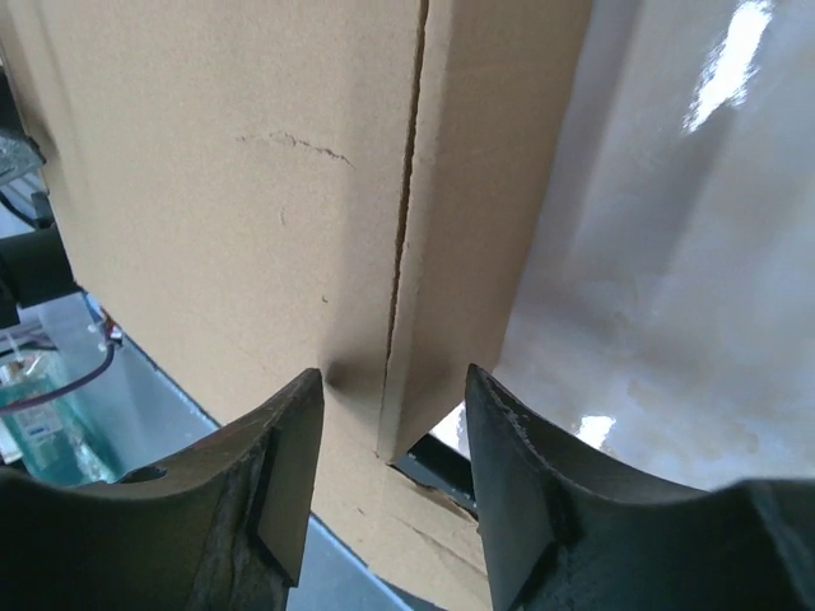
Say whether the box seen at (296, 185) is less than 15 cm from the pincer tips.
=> yes
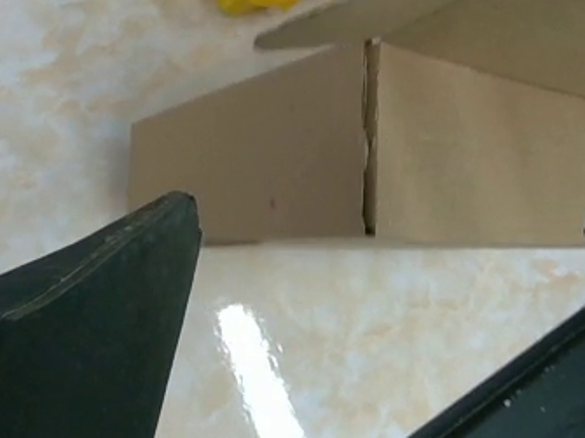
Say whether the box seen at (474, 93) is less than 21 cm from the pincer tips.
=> yes
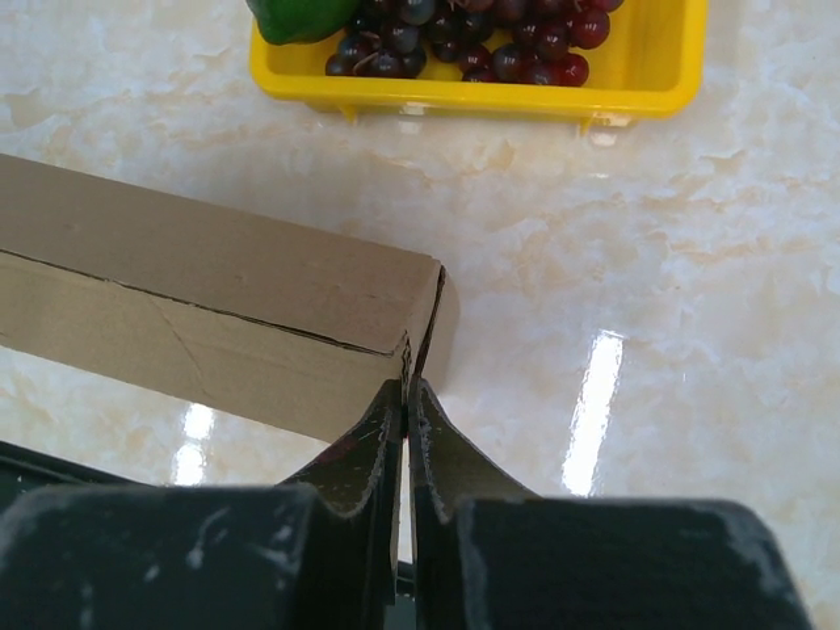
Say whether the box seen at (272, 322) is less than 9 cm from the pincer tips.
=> yes
